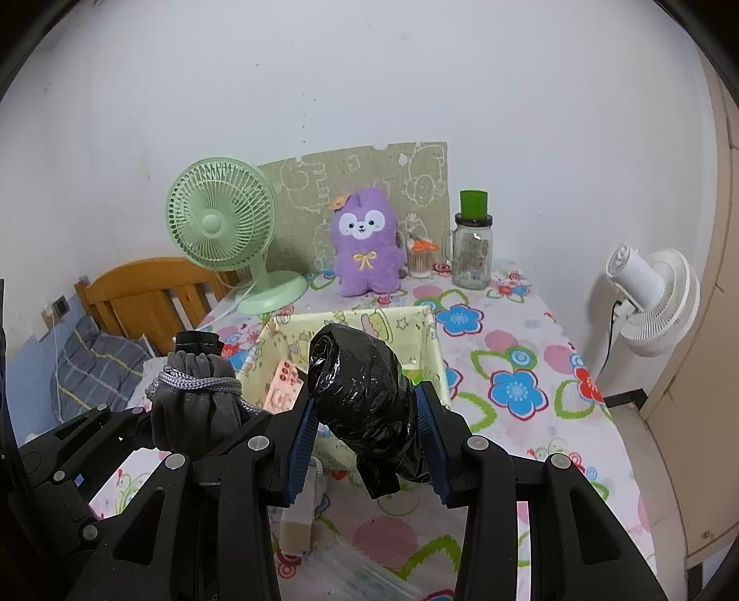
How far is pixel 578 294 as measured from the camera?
0.641m

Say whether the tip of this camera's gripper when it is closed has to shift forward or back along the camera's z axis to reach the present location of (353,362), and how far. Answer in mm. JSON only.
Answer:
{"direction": "back", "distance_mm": 37}

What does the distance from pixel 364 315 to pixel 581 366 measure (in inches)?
12.63

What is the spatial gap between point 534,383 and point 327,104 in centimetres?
63.4

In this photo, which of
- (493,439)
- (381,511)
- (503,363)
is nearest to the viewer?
(381,511)

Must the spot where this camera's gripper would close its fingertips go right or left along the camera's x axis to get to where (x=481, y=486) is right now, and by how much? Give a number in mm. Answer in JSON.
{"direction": "right", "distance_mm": 27}

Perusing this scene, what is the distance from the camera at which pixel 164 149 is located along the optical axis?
521mm

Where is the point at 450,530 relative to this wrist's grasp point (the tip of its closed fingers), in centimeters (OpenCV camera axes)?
(7.3, 15.3, 6.4)

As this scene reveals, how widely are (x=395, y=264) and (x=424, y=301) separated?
0.307ft

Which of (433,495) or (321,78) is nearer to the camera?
(433,495)

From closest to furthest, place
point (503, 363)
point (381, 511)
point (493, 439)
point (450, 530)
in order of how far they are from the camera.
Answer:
point (450, 530) < point (381, 511) < point (493, 439) < point (503, 363)

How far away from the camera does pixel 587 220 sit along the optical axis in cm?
53.2

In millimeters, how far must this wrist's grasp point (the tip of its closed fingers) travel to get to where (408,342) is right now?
215

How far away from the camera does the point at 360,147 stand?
527 millimetres

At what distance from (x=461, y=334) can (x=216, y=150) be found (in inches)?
26.73

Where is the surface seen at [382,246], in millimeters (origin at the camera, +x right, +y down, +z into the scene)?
(28, -133, 531)

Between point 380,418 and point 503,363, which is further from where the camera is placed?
point 503,363

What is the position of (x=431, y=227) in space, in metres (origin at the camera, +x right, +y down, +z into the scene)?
(0.144, -0.202, 0.610)

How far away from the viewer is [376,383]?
92 mm

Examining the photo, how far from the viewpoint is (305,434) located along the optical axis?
0.086m

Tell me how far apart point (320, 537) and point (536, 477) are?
9.00 inches

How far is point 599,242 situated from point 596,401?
53.2 centimetres

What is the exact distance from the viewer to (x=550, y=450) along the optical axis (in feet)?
0.768

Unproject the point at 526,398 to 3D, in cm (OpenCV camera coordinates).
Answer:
(19.5, 10.0, 30.1)

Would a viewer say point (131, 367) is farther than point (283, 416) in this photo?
Yes

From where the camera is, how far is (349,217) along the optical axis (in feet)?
1.779

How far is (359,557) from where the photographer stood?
18.1cm
